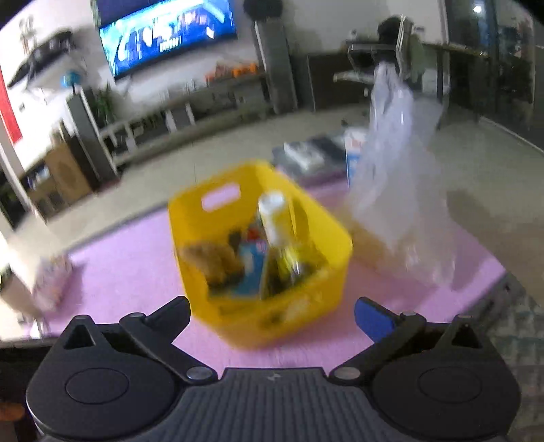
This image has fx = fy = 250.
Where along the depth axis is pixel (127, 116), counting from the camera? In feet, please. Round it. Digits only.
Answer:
6
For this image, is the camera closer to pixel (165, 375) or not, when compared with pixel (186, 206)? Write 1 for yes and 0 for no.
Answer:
1
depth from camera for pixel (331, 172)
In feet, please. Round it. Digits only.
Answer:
2
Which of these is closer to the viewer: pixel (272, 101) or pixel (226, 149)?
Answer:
pixel (226, 149)
